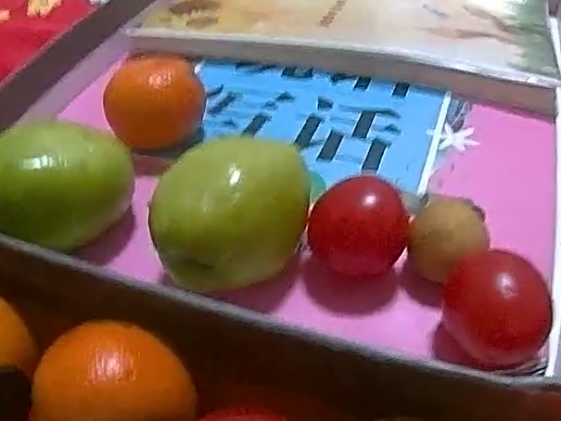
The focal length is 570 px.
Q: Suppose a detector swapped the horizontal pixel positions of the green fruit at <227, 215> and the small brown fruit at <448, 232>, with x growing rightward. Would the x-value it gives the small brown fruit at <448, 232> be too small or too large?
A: too small
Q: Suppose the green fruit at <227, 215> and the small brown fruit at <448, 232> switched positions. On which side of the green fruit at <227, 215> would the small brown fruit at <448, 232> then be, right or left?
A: left
